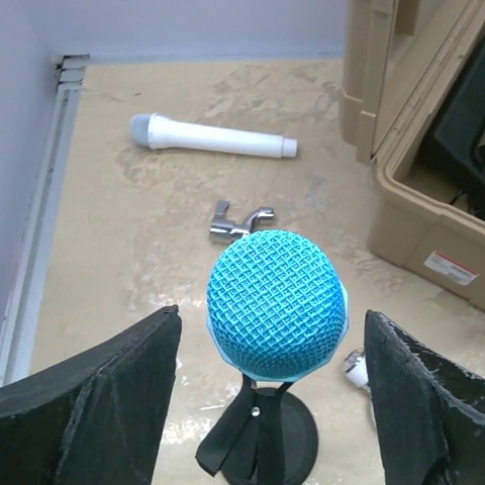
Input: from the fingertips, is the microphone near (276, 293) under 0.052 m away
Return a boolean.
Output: true
